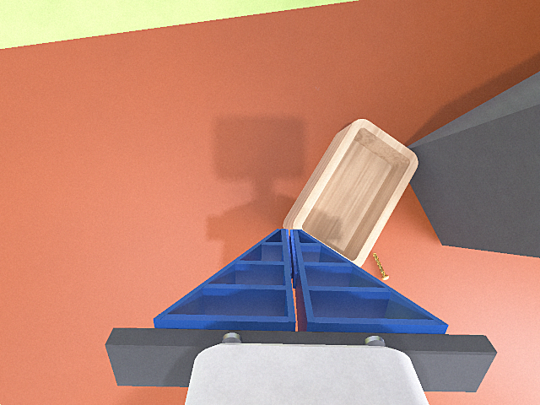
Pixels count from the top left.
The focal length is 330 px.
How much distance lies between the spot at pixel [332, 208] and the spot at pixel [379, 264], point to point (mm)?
about 61 millimeters

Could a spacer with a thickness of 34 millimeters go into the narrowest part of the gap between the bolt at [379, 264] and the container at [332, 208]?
no

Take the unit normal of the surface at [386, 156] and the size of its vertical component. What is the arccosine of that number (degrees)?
about 89°

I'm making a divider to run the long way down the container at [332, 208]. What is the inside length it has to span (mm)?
about 88 millimeters

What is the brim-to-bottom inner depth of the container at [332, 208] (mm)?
about 27 millimeters

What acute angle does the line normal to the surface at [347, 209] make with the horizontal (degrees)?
about 90°

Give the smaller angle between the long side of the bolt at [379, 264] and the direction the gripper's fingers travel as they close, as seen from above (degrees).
about 63°

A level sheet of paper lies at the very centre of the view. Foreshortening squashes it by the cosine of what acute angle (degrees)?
about 10°

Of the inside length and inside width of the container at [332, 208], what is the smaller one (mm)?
about 47 millimeters

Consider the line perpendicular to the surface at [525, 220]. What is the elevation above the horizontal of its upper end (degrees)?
about 0°

